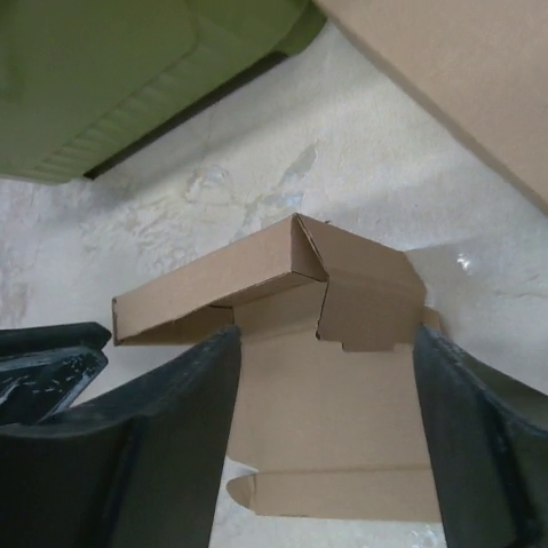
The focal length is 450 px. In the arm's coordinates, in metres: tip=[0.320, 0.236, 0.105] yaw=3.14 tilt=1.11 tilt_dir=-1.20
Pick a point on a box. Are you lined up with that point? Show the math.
Box: pixel (324, 302)
Spot straight below the gripper: (397, 334)
Gap right in the picture: about -0.008 m
Gap up in the picture: about 0.011 m
Picture right, in the arm's axes = (cos(yaw), sin(yaw)) = (cos(3.14), sin(3.14)) = (-1.000, 0.002)
Picture up, in the arm's axes = (-sin(yaw), cos(yaw)) = (-0.002, -1.000)
Move = gap right * picture right + gap up * picture up = -0.008 * (-1.000, 0.002) + 0.011 * (-0.002, -1.000) = (0.008, -0.011) m
Target = tip + move = (0.320, 0.236) + (0.008, -0.011) = (0.328, 0.225) m
Length of the move = sqrt(0.008^2 + (-0.011)^2) = 0.014 m
Lined up (within 0.02 m)? 0.014 < 0.02, so yes
